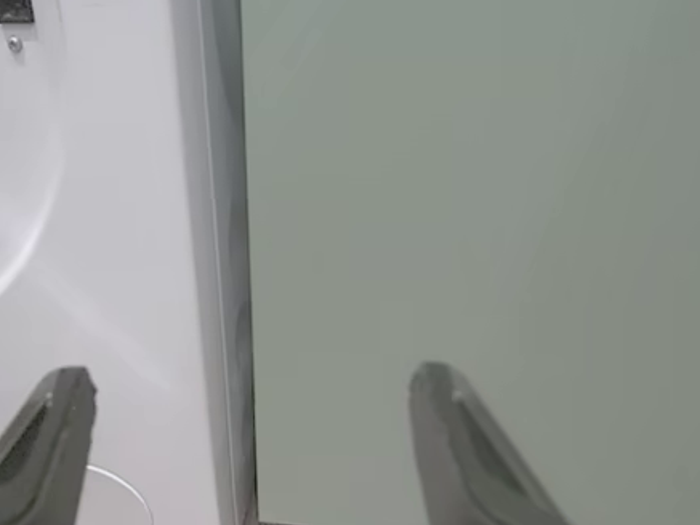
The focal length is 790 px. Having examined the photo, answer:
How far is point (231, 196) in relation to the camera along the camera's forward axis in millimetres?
526

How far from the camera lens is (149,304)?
0.539 meters

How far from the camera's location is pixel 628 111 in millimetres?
478

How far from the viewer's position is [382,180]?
0.503 m

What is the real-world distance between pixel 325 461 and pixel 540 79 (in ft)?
1.068

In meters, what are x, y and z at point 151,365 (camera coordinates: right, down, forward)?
(-0.147, 0.077, 0.564)

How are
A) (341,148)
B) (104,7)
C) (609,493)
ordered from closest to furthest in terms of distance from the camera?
(104,7), (341,148), (609,493)

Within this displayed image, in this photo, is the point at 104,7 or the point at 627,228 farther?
the point at 627,228

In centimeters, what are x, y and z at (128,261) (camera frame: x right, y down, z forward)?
(-15.1, 0.0, 52.3)

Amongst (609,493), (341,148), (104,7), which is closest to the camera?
(104,7)

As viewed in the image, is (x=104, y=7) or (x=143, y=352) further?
(x=143, y=352)

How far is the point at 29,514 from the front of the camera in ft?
0.255

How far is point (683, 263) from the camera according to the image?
522mm

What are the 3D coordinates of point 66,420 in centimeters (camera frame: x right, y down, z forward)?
(-3.5, 2.0, 9.4)

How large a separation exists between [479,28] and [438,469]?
399 mm

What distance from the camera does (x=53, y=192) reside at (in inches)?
19.74

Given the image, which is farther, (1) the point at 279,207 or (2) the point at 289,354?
(2) the point at 289,354

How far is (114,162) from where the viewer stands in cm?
48.9

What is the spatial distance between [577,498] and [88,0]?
19.61 inches

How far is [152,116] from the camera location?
0.474m

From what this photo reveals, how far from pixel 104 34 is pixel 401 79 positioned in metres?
0.174

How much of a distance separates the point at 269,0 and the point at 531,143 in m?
0.174

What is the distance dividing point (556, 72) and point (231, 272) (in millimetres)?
244
